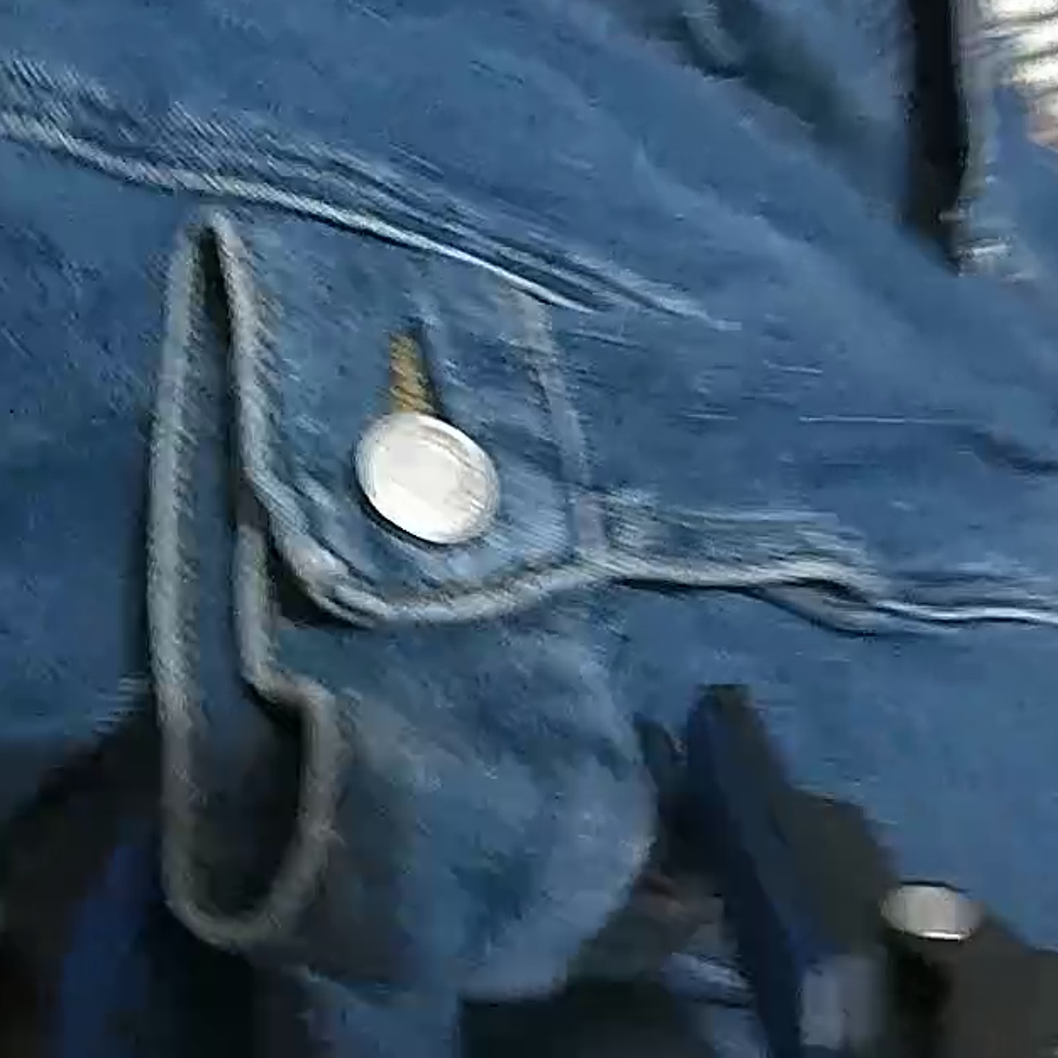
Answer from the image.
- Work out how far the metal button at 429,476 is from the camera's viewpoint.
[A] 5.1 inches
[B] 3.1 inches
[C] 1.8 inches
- A
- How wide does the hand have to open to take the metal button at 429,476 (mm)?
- 19 millimetres.
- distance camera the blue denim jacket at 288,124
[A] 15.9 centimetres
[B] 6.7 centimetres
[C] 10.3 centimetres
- A
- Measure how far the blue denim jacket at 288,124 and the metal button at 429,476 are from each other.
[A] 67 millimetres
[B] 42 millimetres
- A
